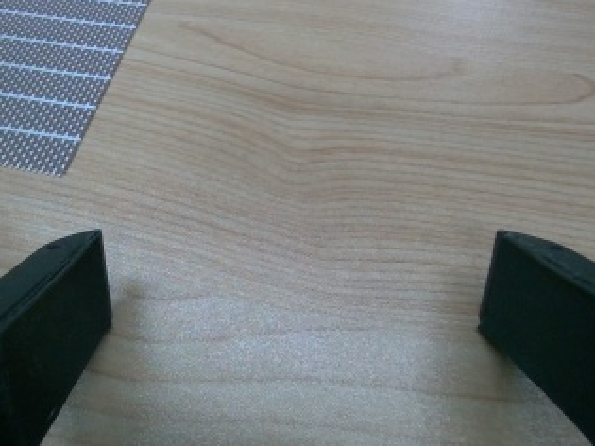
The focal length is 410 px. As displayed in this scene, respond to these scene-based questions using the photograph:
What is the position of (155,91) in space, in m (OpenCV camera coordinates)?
(-0.046, -0.043, 0.129)

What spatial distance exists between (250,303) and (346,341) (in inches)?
0.98

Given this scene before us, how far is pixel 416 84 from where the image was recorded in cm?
13.8

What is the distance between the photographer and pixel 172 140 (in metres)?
0.121

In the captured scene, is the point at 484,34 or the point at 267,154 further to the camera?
the point at 484,34

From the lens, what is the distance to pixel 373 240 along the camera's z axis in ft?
0.368

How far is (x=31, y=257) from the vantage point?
0.224 ft

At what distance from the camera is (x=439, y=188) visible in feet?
0.397

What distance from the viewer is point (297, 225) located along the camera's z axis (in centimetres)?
11.2

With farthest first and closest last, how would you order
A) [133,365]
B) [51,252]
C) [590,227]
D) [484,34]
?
[484,34]
[590,227]
[133,365]
[51,252]

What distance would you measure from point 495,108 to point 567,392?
0.092 metres

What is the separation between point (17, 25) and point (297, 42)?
0.331ft

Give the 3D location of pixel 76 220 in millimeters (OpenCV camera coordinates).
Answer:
(-61, -1, 108)

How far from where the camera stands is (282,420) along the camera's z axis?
91 millimetres

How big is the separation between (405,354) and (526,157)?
0.072m

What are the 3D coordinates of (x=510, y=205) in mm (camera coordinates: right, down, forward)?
(59, -5, 121)

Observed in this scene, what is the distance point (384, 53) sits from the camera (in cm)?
14.3

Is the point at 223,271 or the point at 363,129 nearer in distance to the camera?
the point at 223,271

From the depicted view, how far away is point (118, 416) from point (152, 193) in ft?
0.188

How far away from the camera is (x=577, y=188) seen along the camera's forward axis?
0.125 meters

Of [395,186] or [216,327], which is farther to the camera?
[395,186]

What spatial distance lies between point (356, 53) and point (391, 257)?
0.075 meters

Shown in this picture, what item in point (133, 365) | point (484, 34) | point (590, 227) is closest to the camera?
point (133, 365)
